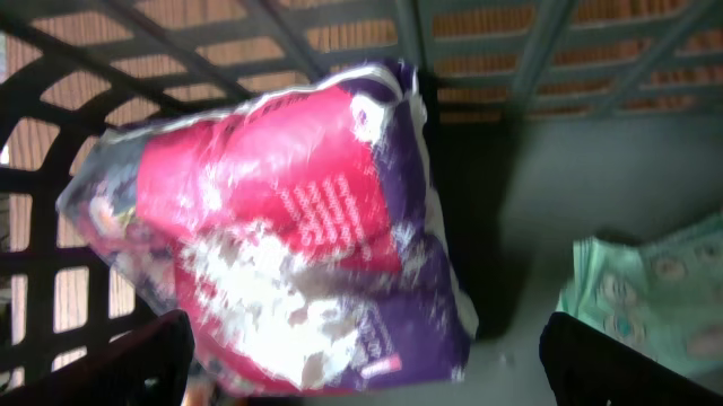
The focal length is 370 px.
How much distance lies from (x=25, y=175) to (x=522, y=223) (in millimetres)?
208

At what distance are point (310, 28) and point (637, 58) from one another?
99 millimetres

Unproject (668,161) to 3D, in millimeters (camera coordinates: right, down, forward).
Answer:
(135, -19, 161)

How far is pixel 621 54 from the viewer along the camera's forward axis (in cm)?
11.0

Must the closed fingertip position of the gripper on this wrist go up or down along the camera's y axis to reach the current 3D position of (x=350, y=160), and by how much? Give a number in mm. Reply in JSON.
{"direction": "up", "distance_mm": 46}

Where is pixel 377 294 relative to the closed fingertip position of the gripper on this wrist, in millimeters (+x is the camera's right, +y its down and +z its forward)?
(6, -2, 31)

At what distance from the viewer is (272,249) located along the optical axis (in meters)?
0.119

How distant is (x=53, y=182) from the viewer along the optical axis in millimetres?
144

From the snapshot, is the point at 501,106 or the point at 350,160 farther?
the point at 501,106

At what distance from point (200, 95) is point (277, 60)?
0.155 feet

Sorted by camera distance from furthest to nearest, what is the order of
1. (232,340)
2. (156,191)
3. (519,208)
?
1. (519,208)
2. (232,340)
3. (156,191)

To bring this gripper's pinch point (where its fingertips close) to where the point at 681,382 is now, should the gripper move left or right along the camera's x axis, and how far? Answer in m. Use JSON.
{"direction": "right", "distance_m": 0.053}

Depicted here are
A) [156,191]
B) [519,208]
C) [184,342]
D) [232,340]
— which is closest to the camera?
[184,342]

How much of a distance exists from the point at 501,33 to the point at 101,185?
0.131 meters

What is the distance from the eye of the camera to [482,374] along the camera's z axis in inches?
7.11

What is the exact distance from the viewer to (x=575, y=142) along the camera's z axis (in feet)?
0.557

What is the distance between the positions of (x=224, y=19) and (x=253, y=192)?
4.8cm

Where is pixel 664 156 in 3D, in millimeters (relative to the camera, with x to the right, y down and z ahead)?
(134, -21, 161)

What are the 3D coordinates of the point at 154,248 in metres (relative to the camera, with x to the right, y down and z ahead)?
(-0.071, 0.015, 0.124)

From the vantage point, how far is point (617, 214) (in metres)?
0.167

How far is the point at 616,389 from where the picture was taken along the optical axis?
2.67 inches

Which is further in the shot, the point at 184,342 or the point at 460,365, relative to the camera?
the point at 460,365

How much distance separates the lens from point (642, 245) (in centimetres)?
16.4

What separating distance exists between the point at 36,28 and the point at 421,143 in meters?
0.114

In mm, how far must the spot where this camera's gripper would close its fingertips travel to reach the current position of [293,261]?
36

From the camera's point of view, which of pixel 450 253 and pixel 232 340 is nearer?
pixel 232 340

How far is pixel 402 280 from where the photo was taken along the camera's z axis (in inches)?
4.85
